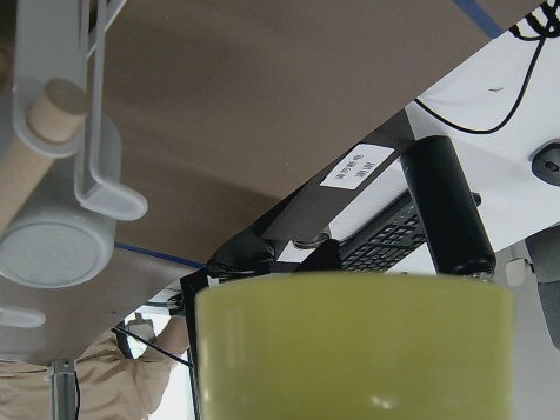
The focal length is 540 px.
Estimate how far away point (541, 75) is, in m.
0.63
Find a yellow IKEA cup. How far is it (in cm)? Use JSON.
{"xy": [357, 391], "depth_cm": 10.7}
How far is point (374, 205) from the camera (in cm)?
82.9
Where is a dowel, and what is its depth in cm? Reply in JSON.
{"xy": [58, 114], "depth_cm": 15.6}
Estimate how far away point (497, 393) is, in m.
0.12
